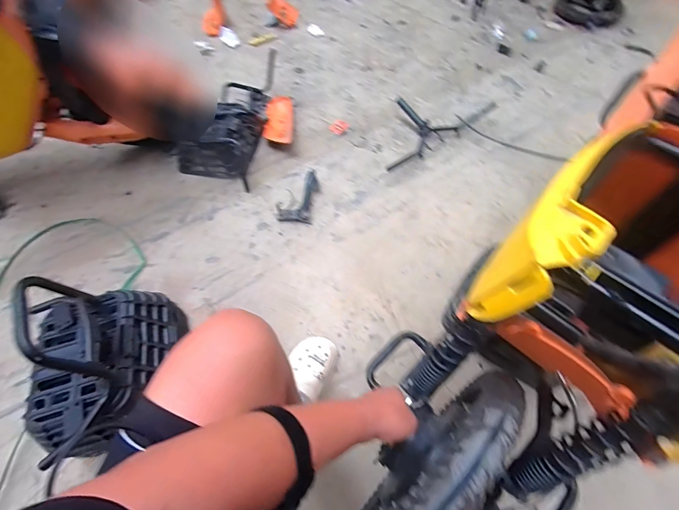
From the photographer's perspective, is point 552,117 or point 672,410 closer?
point 672,410

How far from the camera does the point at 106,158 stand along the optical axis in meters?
1.282

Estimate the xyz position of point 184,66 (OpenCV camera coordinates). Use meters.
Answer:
(-0.548, -0.663, 1.169)

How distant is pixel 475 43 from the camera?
1.789 m

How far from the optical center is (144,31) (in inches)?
39.34

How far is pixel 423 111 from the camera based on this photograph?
1.438 meters

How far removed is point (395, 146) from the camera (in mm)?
1322

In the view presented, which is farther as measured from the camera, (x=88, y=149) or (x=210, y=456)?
(x=88, y=149)

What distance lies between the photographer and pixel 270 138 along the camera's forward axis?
1326mm

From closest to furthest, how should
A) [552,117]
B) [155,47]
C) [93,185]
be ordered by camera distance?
[155,47], [93,185], [552,117]

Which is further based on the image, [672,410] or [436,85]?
[436,85]

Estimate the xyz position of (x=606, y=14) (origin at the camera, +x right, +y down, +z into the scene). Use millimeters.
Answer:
(1501, -1353, 1860)

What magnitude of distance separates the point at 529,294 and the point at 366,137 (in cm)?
120.2

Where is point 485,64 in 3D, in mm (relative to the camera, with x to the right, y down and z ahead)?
(739, -964, 1680)

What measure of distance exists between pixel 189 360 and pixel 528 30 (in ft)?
7.533

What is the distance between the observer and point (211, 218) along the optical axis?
44.54 inches

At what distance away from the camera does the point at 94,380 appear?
646mm

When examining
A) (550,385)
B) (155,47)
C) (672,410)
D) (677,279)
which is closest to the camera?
(672,410)

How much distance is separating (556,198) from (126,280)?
1.079m

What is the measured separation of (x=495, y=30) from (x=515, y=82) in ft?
1.615

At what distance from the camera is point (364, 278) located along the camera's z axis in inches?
40.01

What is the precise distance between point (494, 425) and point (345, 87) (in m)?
1.546

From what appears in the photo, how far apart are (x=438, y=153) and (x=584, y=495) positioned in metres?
1.110
